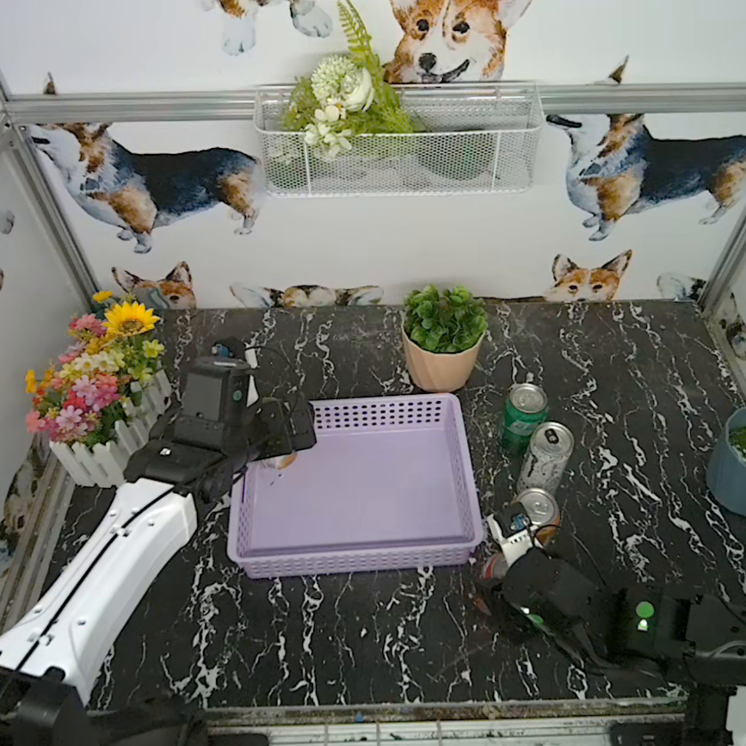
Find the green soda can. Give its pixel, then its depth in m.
(526, 407), 0.962 m
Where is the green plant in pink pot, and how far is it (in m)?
(443, 329), 1.019 m
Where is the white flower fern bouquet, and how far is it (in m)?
(345, 96), 0.793 m
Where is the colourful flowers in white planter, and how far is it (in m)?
(106, 382), 0.901 m
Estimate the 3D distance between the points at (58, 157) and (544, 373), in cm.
88.1
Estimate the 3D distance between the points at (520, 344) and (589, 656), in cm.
67.6
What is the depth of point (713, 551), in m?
0.926
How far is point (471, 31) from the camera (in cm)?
89.2
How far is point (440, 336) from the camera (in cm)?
101.9
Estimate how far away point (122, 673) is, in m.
0.828
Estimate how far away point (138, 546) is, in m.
0.505
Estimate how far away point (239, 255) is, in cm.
118.1
